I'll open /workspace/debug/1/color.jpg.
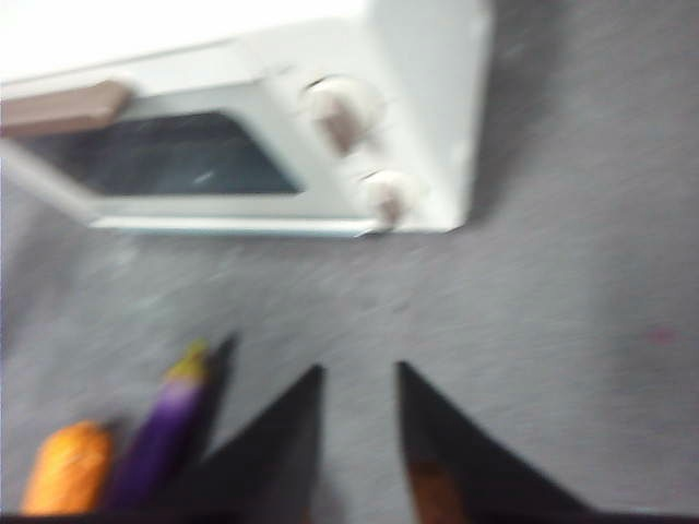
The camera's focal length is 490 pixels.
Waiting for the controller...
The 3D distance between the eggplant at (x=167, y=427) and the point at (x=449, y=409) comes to 30 cm.
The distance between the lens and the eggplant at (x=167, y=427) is 34 cm.
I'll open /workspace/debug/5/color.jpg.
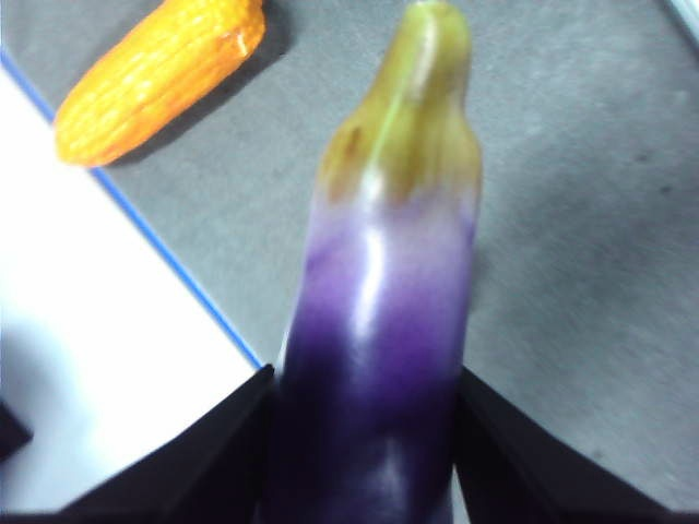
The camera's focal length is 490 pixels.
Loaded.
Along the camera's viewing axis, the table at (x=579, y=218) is 30 cm out.
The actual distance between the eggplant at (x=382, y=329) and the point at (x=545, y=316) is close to 24 cm.
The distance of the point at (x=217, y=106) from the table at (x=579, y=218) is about 22 cm.
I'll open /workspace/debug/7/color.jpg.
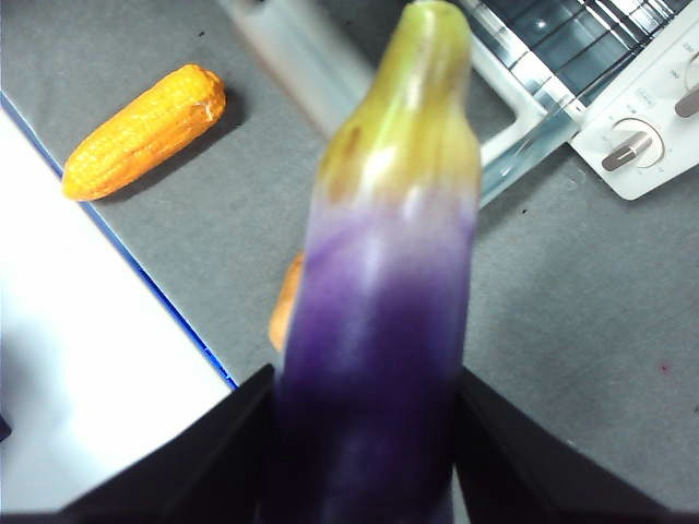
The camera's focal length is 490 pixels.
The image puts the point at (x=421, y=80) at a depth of 10 cm.
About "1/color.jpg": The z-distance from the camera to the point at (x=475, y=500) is 7 cm.
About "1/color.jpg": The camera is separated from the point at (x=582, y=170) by 35 cm.
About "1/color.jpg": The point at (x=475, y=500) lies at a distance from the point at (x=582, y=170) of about 33 cm.
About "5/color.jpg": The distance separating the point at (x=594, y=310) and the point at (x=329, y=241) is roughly 26 cm.
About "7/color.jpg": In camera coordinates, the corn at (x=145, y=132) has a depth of 35 cm.
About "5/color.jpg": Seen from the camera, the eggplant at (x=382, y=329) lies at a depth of 9 cm.
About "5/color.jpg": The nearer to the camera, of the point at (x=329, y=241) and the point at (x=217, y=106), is the point at (x=329, y=241).
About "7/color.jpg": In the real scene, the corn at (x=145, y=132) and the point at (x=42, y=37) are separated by 15 cm, point to point.
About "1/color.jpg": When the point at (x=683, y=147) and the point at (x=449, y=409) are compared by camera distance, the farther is the point at (x=683, y=147).
